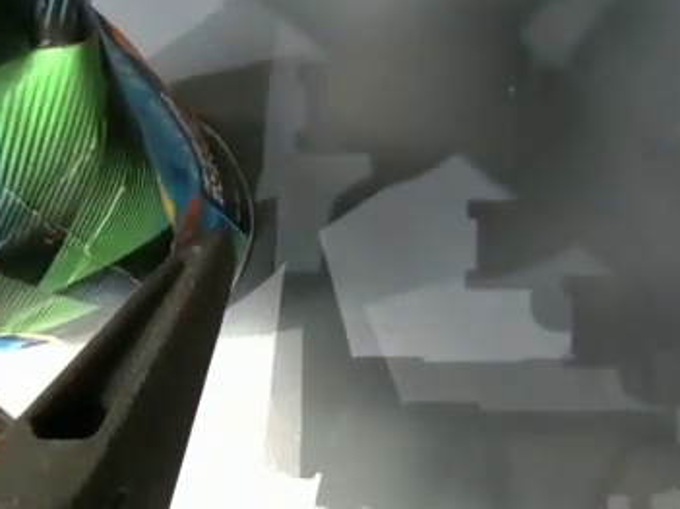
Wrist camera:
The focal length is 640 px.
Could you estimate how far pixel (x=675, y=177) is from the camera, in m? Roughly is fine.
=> 0.17 metres from the camera.
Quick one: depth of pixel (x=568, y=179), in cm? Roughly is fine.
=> Roughly 18 centimetres.
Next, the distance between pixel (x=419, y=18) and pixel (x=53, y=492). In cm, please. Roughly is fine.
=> It's about 16 centimetres.
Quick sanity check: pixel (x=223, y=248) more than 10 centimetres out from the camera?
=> Yes.
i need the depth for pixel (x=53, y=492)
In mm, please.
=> Depth: 72 millimetres.
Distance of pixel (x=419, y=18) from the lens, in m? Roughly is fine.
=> Pixel (x=419, y=18) sits about 0.19 metres away.
